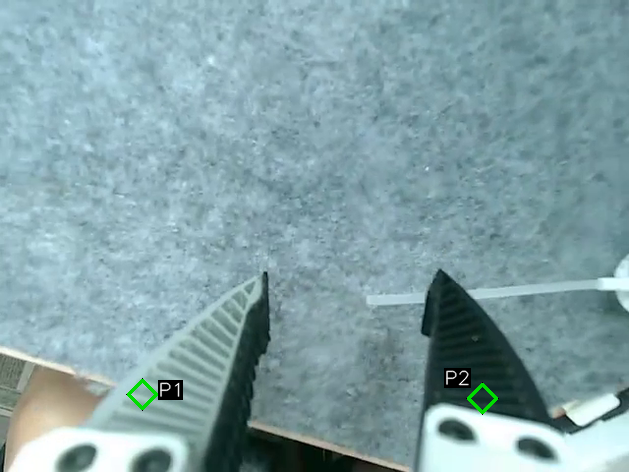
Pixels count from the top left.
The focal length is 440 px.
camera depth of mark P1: 8.8 centimeters
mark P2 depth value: 8.4 centimeters
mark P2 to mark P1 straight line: 6.6 centimeters
